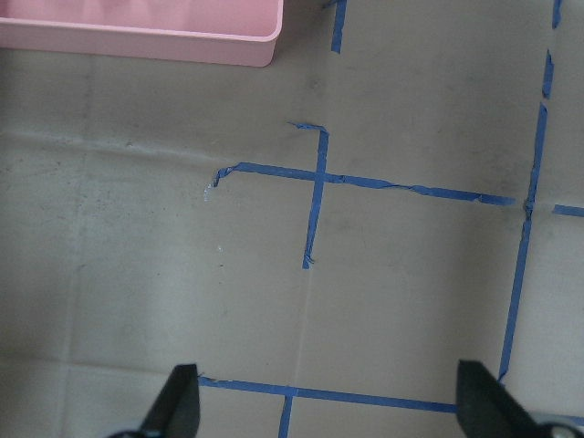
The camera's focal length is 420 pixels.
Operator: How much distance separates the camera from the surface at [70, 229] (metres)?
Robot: Depth: 0.455 metres.
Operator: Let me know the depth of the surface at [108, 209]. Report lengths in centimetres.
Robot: The depth is 45.5 centimetres.
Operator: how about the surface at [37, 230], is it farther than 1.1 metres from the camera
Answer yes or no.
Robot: No
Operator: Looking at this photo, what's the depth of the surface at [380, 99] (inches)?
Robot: Roughly 18.1 inches from the viewpoint.
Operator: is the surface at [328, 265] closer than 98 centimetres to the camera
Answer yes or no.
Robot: Yes
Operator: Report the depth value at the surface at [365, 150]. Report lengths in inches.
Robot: 18.2 inches or so.
